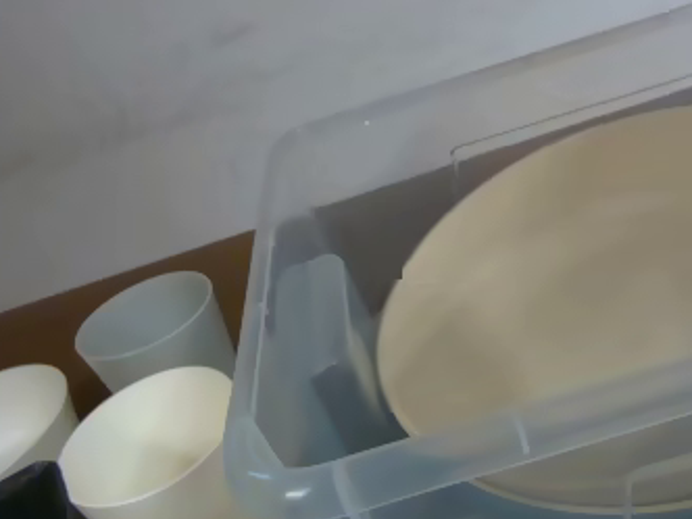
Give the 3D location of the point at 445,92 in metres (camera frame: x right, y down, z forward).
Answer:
(0.055, -0.092, 0.368)

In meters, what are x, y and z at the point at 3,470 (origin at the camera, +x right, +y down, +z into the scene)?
(-0.205, 0.127, 0.425)

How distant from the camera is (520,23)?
570mm

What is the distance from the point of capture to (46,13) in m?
0.553

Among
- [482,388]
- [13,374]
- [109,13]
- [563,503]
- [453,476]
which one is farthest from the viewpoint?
[109,13]

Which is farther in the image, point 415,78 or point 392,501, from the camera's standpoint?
point 415,78

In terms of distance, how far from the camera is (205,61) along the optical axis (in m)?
0.573

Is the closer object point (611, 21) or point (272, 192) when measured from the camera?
point (272, 192)

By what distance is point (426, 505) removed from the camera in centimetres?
16.4

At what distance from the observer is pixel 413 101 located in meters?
0.369

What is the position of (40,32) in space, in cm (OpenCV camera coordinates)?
(-24.2, -18.1, 55.8)

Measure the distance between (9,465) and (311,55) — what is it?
1.232 ft

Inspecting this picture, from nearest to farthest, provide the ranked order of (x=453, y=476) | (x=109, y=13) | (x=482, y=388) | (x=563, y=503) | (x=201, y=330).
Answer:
(x=453, y=476) → (x=563, y=503) → (x=482, y=388) → (x=201, y=330) → (x=109, y=13)

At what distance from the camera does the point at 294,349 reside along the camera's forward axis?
232 millimetres

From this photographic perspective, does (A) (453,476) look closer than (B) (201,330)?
Yes

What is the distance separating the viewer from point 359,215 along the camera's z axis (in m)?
0.395

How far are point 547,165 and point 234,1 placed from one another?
0.329 metres

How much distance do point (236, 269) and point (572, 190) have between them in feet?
1.042

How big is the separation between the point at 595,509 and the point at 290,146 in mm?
253

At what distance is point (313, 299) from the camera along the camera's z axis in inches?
10.94

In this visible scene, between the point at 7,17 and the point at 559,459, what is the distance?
55.8cm

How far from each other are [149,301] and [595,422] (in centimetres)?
31.5

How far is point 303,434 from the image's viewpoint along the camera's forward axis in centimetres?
20.0
